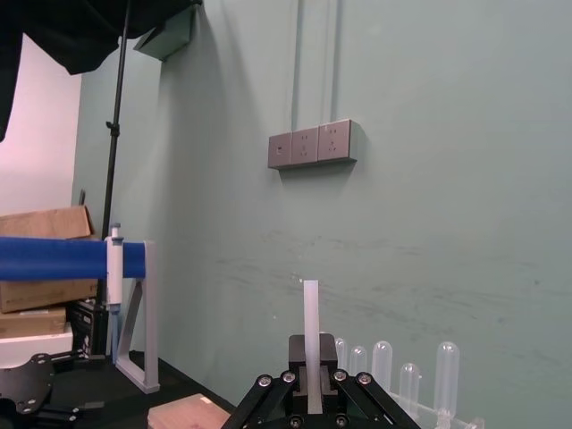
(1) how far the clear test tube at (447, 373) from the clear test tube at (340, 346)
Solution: 0.090 meters
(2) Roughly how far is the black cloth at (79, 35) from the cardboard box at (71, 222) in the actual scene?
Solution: 0.848 meters
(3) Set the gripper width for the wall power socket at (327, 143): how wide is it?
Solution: 0.092 meters
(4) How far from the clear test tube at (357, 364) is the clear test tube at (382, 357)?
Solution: 0.028 meters
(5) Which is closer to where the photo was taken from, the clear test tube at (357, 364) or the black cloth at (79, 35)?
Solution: The clear test tube
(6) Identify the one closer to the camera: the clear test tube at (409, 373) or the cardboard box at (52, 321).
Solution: The clear test tube
